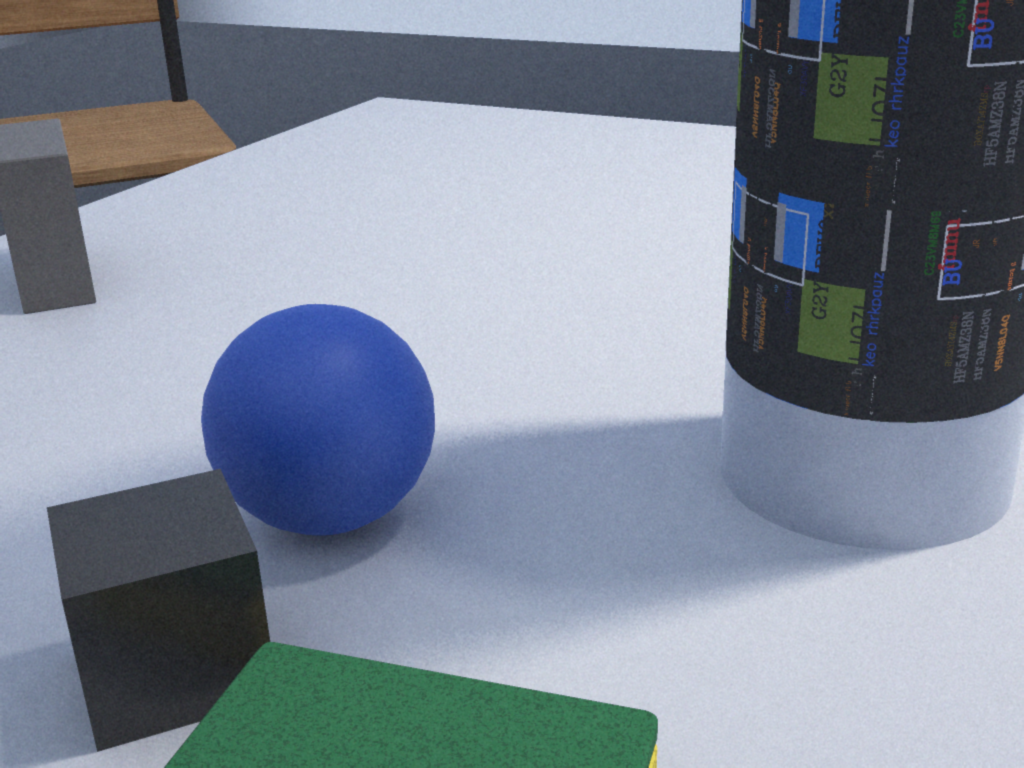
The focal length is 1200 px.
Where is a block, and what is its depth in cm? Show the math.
Pixel: (157, 602)
Edge pixels: (69, 630), (261, 587)
Span in pixels = sqrt((261 - 69)**2 + (630 - 587)**2) = 197 px
True span ~ 4.2 cm
Distance from the camera = focal length * true span / span in pixels = 1200 * 4.2 / 197 = 25.6 cm
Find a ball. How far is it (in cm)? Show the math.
Pixel: (318, 419)
Edge pixels: (253, 324), (384, 513)
Span in pixels = sqrt((384 - 253)**2 + (513 - 324)**2) = 230 px
True span ~ 6.4 cm
Distance from the camera = focal length * true span / span in pixels = 1200 * 6.4 / 230 = 33.4 cm
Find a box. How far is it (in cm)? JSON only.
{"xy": [42, 218], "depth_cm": 50.9}
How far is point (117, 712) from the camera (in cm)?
27.1
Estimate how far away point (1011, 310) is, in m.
0.31
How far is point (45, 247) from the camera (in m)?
0.51
